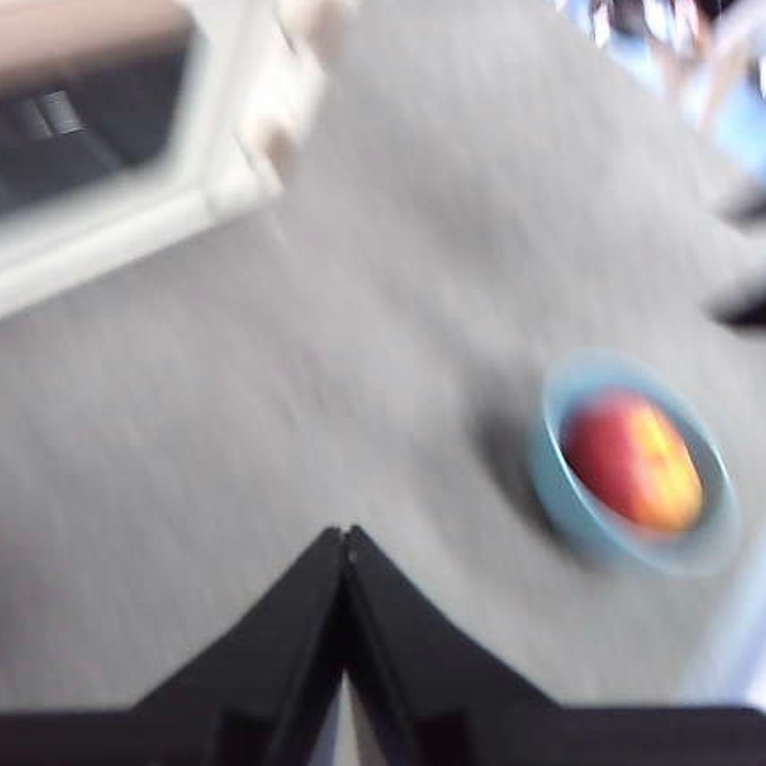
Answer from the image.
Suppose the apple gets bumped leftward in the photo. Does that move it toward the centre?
yes
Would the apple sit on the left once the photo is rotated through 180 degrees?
yes
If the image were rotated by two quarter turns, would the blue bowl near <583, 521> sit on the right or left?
left
